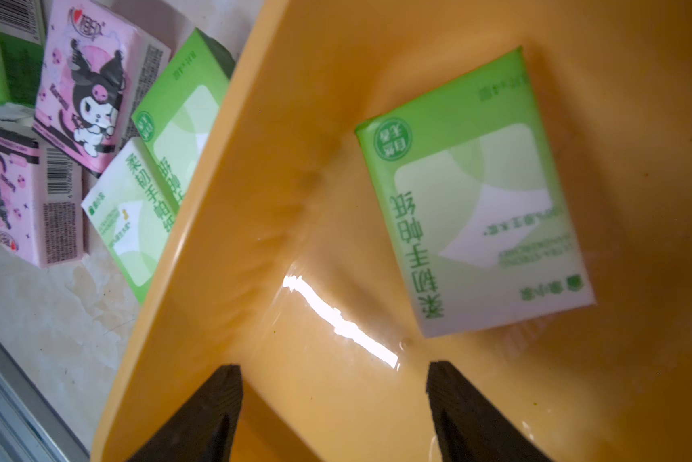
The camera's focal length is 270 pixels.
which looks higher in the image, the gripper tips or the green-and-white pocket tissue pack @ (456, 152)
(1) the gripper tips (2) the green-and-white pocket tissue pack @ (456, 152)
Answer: 2
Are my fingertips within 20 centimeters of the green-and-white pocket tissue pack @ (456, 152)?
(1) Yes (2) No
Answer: 1
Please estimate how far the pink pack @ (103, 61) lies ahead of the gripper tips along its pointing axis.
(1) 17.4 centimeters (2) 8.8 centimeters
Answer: 2
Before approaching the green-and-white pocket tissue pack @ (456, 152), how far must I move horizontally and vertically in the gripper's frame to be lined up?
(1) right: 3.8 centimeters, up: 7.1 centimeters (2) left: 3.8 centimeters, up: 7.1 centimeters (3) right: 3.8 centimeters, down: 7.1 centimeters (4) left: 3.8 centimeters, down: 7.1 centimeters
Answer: 1
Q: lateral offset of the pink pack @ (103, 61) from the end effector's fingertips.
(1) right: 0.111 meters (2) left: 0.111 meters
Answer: 2
